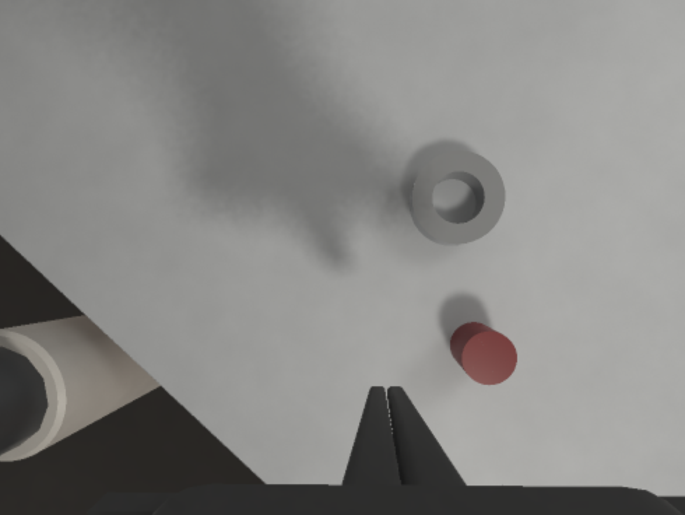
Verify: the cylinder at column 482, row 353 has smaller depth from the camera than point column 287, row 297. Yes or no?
yes
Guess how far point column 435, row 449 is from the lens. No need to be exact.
9 centimetres
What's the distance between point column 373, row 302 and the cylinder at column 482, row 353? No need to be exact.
8 centimetres
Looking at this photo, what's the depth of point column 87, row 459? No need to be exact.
45 centimetres
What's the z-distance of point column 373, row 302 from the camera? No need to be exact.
23 centimetres
